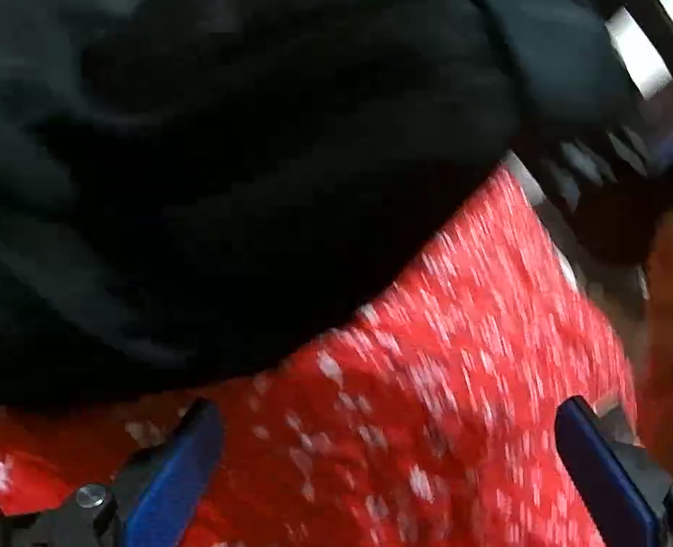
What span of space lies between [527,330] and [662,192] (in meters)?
0.269

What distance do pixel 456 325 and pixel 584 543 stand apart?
0.654 feet

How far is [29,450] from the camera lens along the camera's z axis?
0.092 meters

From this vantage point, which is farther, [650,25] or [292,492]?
[292,492]

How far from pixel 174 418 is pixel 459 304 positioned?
0.234m

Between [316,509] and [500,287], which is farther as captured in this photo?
[500,287]

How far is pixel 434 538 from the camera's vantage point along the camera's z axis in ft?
0.560

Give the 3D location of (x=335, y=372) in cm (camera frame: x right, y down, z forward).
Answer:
(-0.1, 4.4, 19.3)

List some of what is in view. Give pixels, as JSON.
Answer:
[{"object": "pants", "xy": [105, 160]}]

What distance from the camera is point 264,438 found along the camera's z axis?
0.150m

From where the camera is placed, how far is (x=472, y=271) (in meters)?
0.366

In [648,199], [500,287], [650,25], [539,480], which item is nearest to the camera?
[650,25]

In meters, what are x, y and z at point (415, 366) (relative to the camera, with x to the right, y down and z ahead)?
(0.042, 0.050, 0.234)

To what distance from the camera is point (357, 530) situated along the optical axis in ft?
0.490

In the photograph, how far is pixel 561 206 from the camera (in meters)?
0.163

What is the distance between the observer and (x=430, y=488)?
0.188 m

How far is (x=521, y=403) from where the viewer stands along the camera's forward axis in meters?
0.295

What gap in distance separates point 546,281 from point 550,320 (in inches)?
3.59
